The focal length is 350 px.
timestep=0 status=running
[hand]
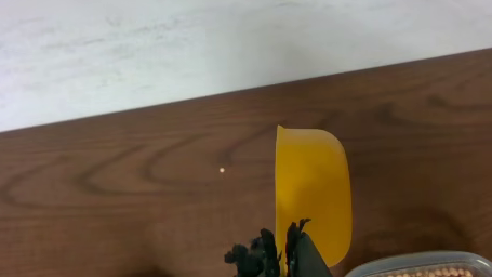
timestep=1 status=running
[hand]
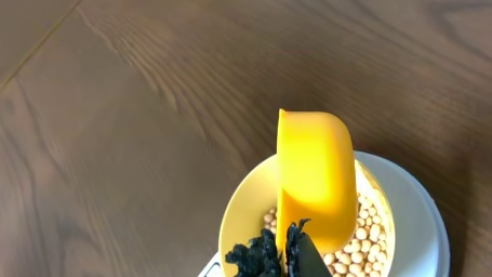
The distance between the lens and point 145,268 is 380 millimetres.
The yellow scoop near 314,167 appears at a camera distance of 128 millimetres.
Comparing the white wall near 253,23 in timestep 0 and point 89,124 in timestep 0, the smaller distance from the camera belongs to the white wall near 253,23 in timestep 0.
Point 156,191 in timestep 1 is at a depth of 421 millimetres.
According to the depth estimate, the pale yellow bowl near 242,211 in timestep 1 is 261 millimetres from the camera.
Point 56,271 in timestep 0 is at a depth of 440 millimetres.
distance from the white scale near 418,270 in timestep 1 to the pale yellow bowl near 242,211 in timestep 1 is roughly 124 millimetres
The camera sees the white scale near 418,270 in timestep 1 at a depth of 214 millimetres.
